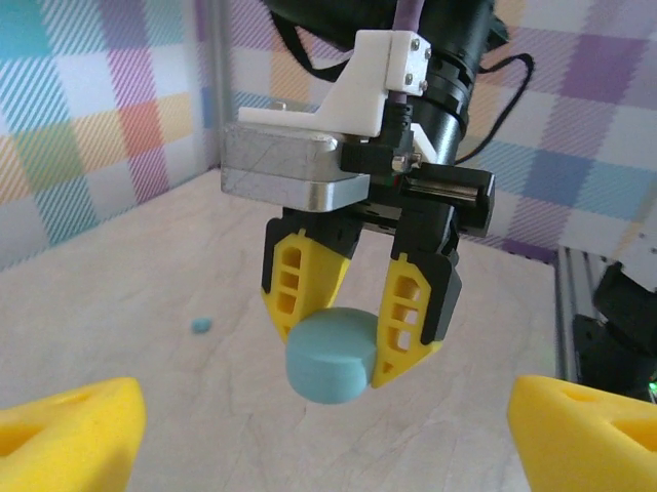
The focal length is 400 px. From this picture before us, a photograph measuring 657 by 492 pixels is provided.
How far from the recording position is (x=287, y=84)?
32.17 inches

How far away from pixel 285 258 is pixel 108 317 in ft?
1.289

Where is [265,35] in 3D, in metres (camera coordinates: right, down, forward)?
(-0.113, -0.418, 0.788)

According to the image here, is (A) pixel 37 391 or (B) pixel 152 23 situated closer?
(A) pixel 37 391

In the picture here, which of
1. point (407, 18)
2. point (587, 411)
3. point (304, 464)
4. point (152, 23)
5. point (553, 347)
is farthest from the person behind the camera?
point (152, 23)

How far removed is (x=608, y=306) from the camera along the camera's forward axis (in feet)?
1.378

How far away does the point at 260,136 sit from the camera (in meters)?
0.122

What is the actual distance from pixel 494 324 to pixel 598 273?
0.270 m

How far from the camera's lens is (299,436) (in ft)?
1.246

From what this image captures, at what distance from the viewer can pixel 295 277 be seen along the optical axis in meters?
0.199

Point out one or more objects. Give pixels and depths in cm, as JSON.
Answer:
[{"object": "charging case", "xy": [331, 355], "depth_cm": 16.7}]

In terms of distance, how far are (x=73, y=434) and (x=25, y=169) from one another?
0.638 m

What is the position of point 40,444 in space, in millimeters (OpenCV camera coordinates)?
(-44, 31, 63)

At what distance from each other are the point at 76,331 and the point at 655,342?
2.017 feet

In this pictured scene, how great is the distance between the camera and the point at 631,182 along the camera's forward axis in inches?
25.30

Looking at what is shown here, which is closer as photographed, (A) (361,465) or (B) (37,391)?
(A) (361,465)

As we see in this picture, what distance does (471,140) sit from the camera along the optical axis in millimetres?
714

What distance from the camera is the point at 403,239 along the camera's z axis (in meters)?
0.166
